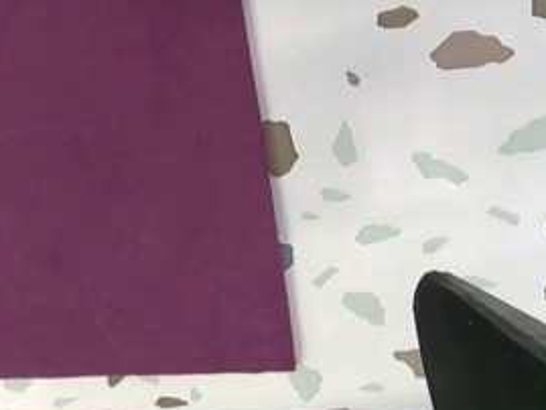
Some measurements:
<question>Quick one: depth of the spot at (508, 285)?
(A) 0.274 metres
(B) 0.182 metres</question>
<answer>A</answer>
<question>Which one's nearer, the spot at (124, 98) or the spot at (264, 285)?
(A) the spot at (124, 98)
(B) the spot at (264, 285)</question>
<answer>A</answer>
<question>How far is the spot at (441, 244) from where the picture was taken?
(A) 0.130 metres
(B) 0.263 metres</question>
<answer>B</answer>
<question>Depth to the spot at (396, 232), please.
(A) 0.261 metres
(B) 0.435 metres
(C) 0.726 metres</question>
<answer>A</answer>
